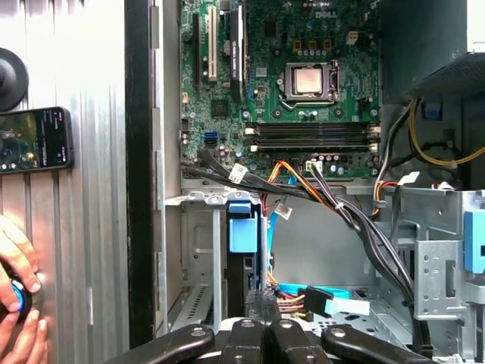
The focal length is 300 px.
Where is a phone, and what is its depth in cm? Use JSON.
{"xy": [35, 136], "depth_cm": 38.2}
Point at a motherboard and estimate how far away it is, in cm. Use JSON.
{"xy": [280, 80], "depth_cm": 36.6}
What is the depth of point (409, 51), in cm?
31.0
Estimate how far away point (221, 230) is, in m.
0.239
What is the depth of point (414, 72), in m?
0.301
